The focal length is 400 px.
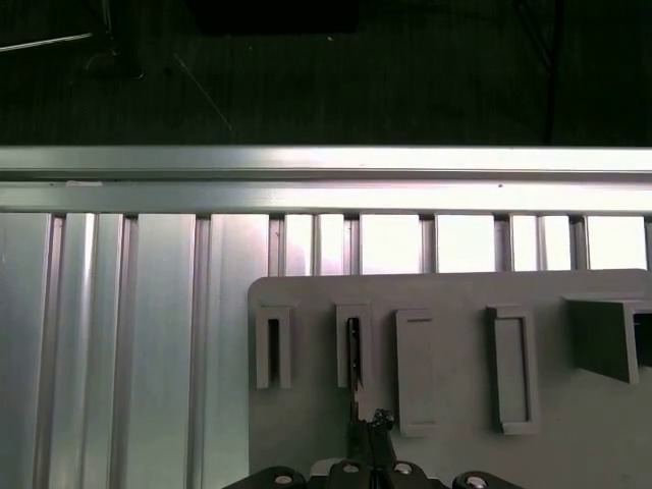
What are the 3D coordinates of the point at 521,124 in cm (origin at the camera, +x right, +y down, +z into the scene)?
(48.8, -31.0, 100.1)

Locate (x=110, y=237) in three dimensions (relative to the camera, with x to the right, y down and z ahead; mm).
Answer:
(-114, -6, 211)

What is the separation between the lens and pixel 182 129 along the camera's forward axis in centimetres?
100.1

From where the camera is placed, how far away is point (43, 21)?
3.418 feet

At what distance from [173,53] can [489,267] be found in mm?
1072

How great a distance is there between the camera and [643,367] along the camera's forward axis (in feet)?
0.652

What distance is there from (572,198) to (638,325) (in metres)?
0.070

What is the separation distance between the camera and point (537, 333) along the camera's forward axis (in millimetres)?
200

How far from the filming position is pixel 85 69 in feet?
3.361

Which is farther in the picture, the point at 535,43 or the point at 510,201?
the point at 535,43

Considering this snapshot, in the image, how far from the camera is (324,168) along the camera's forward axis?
21.2cm

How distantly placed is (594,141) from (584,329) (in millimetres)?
1025

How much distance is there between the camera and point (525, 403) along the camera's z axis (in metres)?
0.188

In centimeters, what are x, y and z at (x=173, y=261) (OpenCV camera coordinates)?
(-7.9, 0.7, 21.0)

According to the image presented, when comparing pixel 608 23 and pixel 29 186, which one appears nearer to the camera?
pixel 29 186

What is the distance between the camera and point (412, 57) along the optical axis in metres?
1.025

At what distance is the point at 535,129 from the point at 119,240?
1052mm

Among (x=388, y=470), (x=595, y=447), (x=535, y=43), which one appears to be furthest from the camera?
(x=535, y=43)

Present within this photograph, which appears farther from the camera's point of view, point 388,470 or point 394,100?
point 394,100

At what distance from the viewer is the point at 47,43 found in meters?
1.029

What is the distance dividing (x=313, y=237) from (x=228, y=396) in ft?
0.301

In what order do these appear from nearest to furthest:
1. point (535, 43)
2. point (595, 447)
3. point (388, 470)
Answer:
point (388, 470) < point (595, 447) < point (535, 43)

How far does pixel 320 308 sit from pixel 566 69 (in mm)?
1128
